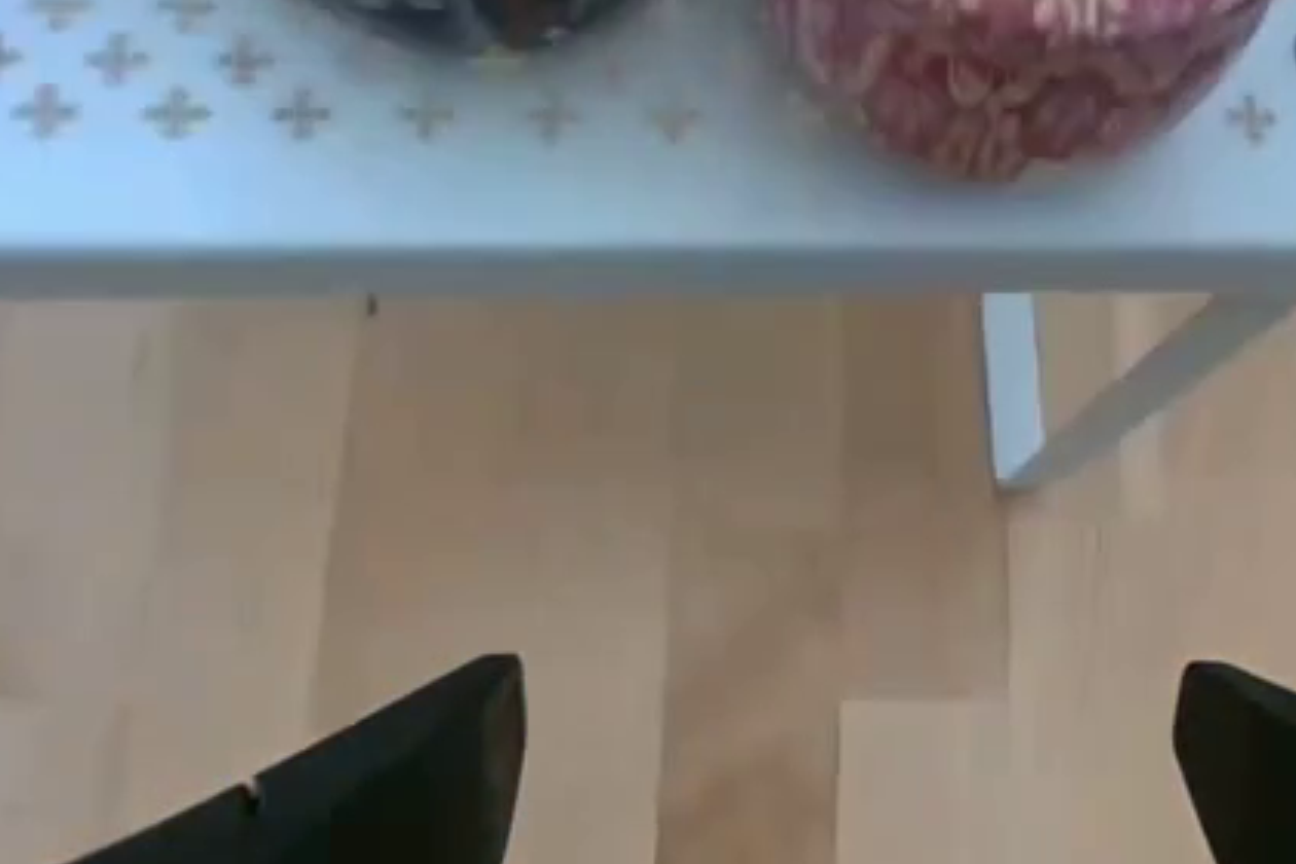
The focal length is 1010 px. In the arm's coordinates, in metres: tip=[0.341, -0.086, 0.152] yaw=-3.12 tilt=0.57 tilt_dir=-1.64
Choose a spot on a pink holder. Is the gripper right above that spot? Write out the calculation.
Pink holder: pixel (1026, 60)
Going straight down, the gripper lands at: (770, 733)
Offset right in the picture ~ 0.017 m
Offset up in the picture ~ 0.070 m
Picture right, in the arm's axes = (cos(yaw), sin(yaw)) = (cos(-3.12), sin(-3.12)) = (-1.000, -0.022)
Picture up, in the arm's axes = (-sin(yaw), cos(yaw)) = (0.022, -1.000)
Move = offset right * picture right + offset up * picture up = 0.017 * (-1.000, -0.022) + 0.070 * (0.022, -1.000) = (-0.015, -0.070) m
New position = tip + move = (0.341, -0.086) + (-0.015, -0.070) = (0.326, -0.156) m
Distance to move = sqrt((-0.015)**2 + (-0.070)**2) = 0.072 m
Lined up (within 0.02 m)? 0.072 >= 0.02, so no
